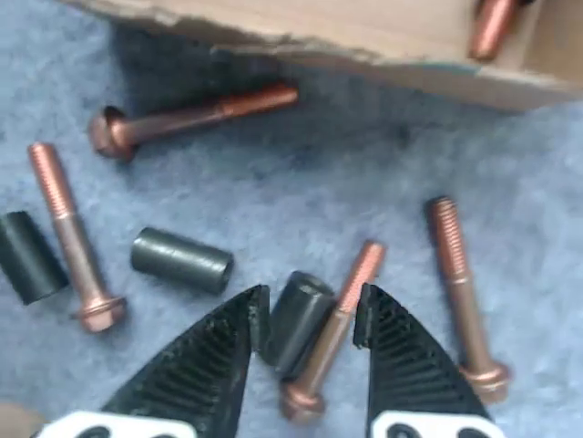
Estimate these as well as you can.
Prompt: what is distance between the surface at x=14, y=38 and the surface at x=421, y=20
Report lengths in cm. Leave out the unit.
Response: 15.0

Prompt: How far is the surface at x=85, y=160 from the bolt @ x=351, y=284 (cm)? Leave out the unit.
Response: 11.2

Prompt: What is the depth value of the sleeve @ x=296, y=319 (cm)? Leave out the unit.
Response: 14.3

